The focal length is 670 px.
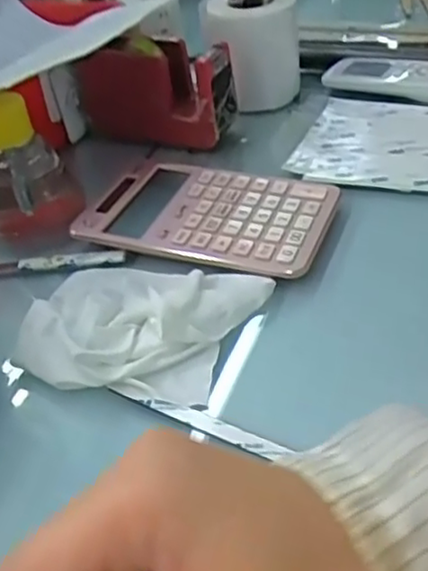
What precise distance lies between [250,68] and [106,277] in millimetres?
296

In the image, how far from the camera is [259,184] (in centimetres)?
50.7

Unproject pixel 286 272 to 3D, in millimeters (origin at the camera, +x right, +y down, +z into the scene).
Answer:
(47, -9, 434)

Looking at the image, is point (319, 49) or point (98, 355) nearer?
point (98, 355)

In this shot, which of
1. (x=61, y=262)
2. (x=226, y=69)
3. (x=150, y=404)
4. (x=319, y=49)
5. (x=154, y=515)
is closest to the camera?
(x=154, y=515)

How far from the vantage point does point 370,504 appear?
163mm

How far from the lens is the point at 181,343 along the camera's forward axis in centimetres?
39.1

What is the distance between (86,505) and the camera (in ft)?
0.537

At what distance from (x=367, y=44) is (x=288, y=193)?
0.963ft

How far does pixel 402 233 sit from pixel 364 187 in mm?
52

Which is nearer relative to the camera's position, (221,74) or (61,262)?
(61,262)

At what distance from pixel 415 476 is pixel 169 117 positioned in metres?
0.476

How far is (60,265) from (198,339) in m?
0.141

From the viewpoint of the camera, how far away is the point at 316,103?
62.8 centimetres

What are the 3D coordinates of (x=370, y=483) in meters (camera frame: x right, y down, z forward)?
(0.039, 0.050, 0.167)

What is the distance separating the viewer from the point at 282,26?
24.18 inches

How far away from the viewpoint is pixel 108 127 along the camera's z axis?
62.8cm

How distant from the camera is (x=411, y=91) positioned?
596mm

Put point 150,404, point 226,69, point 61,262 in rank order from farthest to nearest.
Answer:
point 226,69
point 61,262
point 150,404

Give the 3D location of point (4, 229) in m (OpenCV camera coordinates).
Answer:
(-0.153, -0.041, 0.500)

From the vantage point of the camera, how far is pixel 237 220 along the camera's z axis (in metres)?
0.476

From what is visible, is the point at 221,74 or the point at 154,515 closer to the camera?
the point at 154,515

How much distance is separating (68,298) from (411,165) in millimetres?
280
